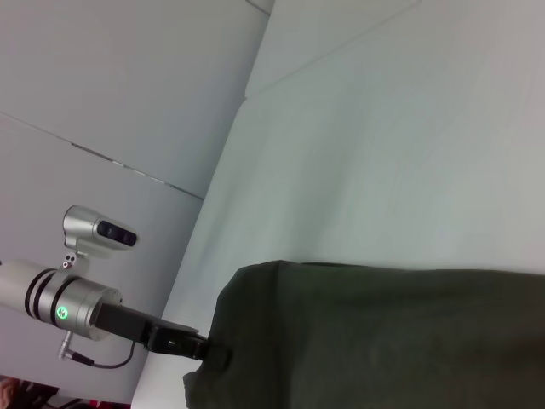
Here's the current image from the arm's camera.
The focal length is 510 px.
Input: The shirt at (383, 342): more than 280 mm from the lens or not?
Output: yes
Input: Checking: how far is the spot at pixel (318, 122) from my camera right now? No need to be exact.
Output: 683 mm
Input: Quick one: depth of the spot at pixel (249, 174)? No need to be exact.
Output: 834 mm
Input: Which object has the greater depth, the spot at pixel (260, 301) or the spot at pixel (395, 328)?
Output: the spot at pixel (260, 301)
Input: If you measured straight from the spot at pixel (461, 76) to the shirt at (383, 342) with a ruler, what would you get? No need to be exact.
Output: 248 mm
